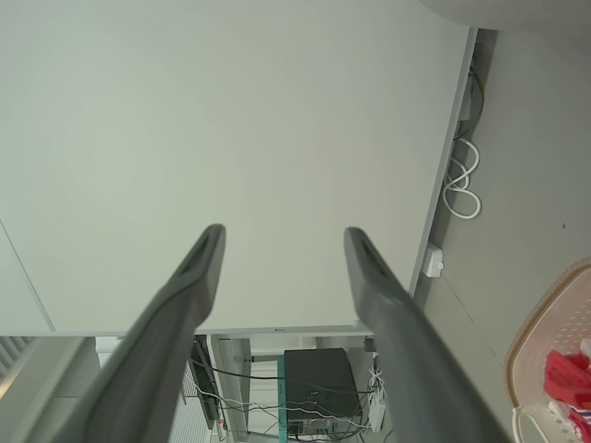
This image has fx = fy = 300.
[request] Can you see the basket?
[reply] Yes
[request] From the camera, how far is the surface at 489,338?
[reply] 70.9cm
